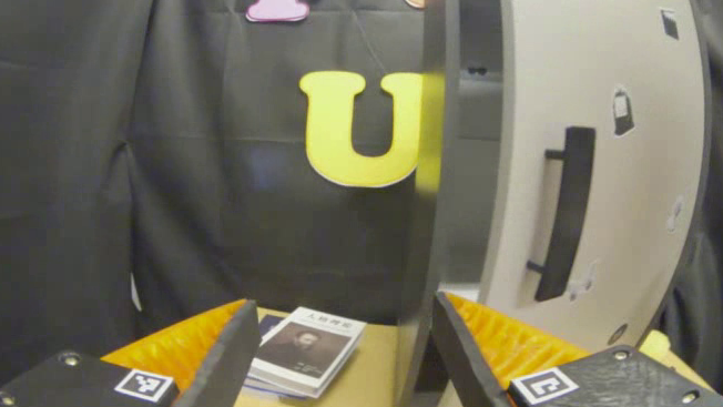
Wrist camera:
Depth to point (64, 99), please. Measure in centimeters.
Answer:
Somewhere near 59.5 cm.
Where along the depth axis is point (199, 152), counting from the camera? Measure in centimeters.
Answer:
It's roughly 88.3 cm from the lens.
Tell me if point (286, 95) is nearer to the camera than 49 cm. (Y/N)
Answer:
N
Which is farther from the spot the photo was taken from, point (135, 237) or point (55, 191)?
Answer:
It's point (135, 237).
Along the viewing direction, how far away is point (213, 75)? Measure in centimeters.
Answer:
86.5 cm.
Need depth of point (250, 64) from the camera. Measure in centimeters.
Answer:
Maybe 85.8 cm.
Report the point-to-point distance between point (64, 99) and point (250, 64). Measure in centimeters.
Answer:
51.9 cm or so.
